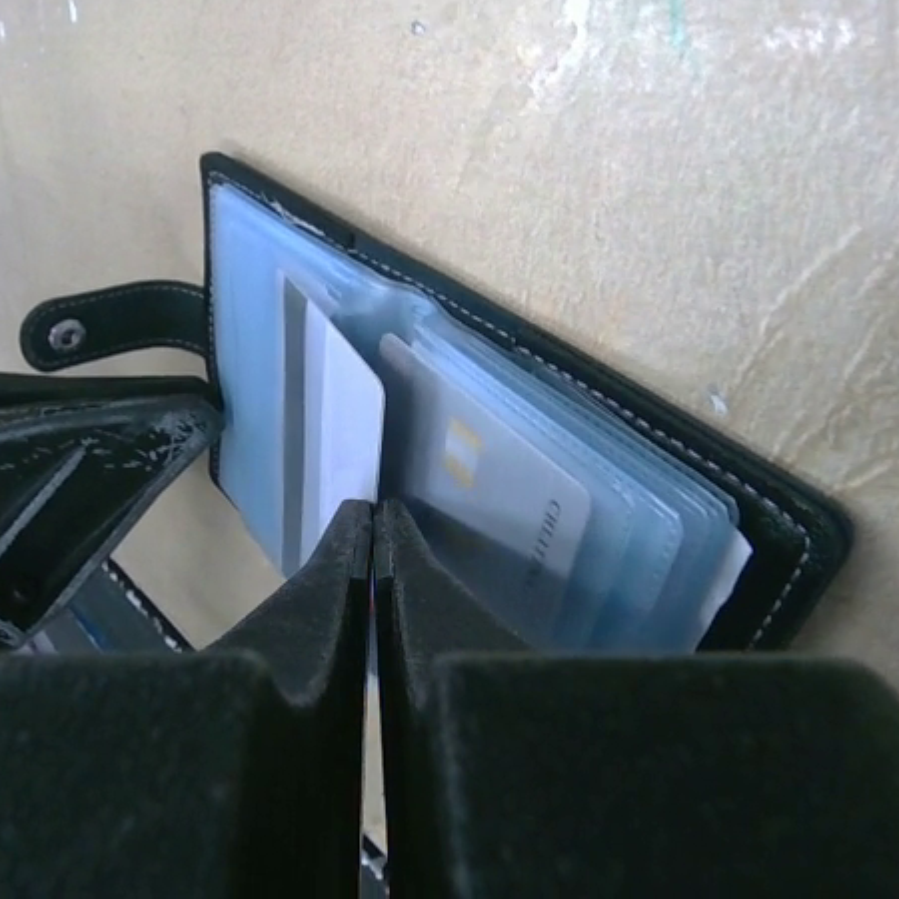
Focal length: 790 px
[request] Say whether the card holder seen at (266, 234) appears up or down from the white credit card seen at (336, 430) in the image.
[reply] up
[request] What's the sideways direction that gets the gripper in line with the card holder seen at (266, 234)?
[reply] left
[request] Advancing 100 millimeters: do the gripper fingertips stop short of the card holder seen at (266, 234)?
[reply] no
